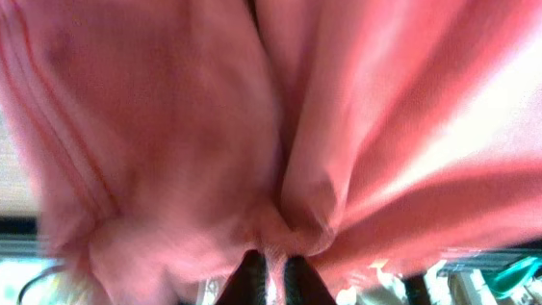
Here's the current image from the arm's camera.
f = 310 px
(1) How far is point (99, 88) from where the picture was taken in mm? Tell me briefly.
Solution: 154 millimetres, roughly.
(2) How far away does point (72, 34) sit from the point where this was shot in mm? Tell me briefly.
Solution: Approximately 142 millimetres.
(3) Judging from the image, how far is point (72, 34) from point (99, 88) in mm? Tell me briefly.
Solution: About 26 millimetres, straight-line.
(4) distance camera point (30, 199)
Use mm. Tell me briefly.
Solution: Around 275 millimetres.
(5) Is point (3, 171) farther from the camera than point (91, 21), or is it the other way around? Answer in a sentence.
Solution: Point (3, 171) is the farther one.
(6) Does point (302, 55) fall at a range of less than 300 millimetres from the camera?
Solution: Yes.
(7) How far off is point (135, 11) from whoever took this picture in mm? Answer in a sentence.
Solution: It's about 134 millimetres away.
